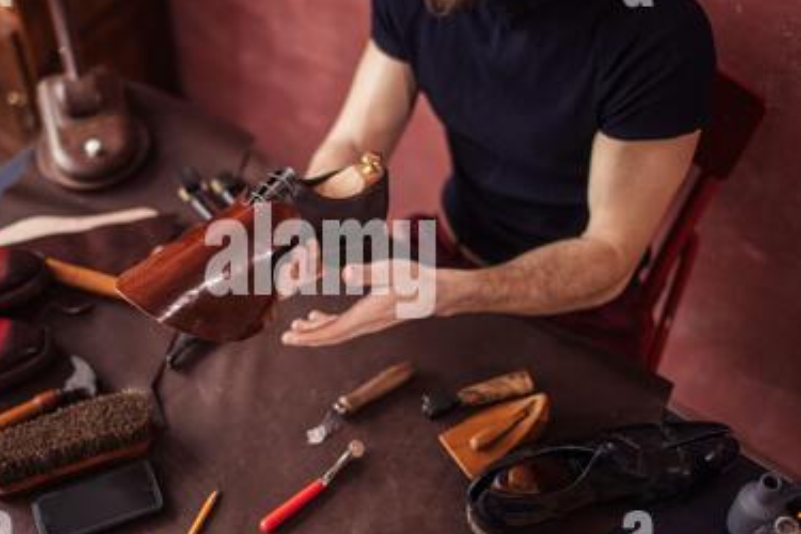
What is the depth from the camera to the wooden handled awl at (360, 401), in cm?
132.8
